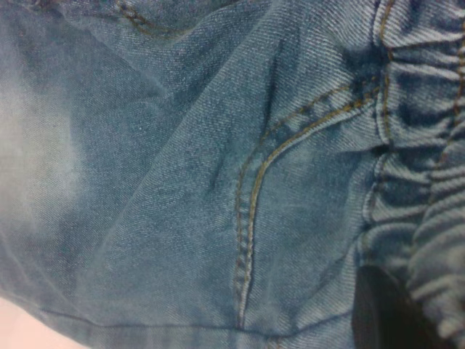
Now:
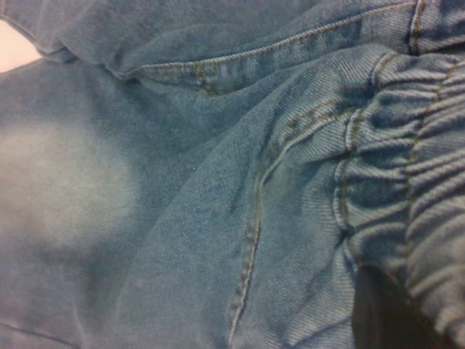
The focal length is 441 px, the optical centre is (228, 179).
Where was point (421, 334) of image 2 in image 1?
on the gripper
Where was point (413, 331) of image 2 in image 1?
on the gripper
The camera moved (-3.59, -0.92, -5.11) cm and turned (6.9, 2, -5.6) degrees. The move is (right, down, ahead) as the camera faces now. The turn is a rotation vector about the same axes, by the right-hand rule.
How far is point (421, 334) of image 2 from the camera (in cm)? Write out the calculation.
In image 1: it moves with the camera, so can't triangulate
Depth by eye ≈ 11.3 cm
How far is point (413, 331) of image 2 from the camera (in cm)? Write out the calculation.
In image 1: it moves with the camera, so can't triangulate
Depth by eye ≈ 11.7 cm
